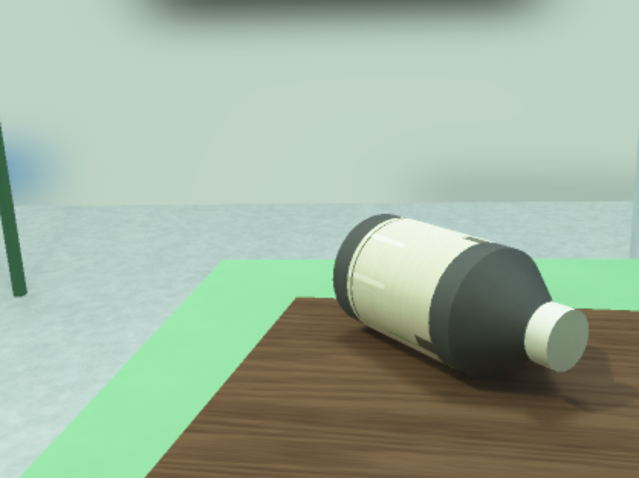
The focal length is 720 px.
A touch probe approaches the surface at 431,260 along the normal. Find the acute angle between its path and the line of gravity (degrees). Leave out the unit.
39

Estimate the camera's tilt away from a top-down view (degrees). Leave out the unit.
75

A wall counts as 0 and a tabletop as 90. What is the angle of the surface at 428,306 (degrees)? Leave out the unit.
14

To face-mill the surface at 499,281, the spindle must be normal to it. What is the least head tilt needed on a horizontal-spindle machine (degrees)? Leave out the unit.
45

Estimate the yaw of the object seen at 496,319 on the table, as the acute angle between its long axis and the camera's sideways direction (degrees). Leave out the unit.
58

